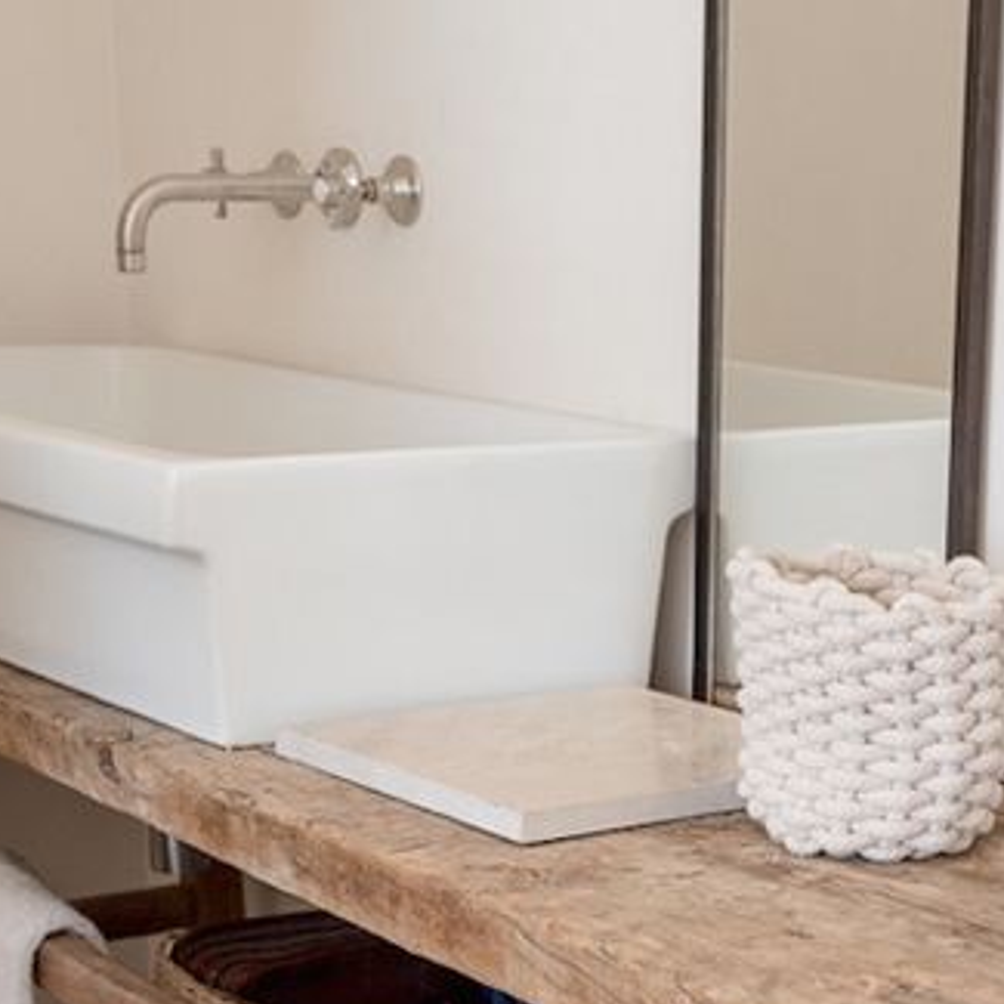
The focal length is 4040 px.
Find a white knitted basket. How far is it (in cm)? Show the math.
Pixel: (872, 699)
Edges: (847, 551), (897, 860)
Apparent size = √((897 - 847)² + (860 - 551)²) = 313 px
True size ≈ 18.6 cm
Depth = focal length · true size / apparent size = 4040 · 18.6 / 313 = 240.1 cm
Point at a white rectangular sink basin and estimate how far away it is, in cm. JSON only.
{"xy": [211, 523], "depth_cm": 262.7}
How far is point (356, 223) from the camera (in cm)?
328.5
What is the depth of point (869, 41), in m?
2.629
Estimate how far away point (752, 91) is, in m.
2.755
